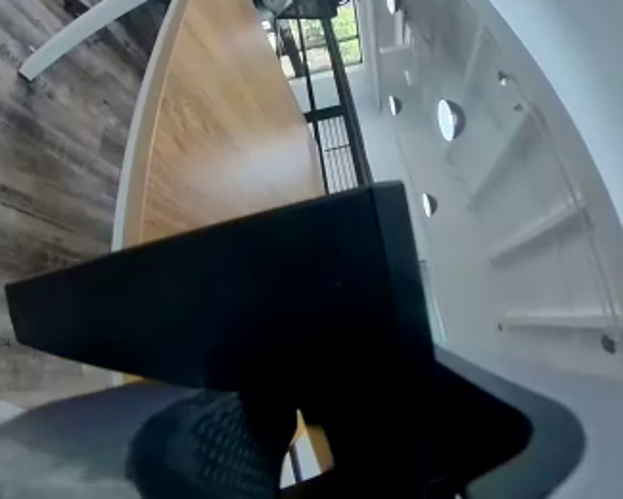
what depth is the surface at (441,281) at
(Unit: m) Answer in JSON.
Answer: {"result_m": 6.17}
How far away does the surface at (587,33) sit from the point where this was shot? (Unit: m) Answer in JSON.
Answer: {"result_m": 1.10}
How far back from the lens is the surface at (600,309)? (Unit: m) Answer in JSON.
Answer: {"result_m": 2.71}
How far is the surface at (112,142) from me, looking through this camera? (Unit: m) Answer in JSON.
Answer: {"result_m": 1.11}
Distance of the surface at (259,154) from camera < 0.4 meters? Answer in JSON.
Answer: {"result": false}
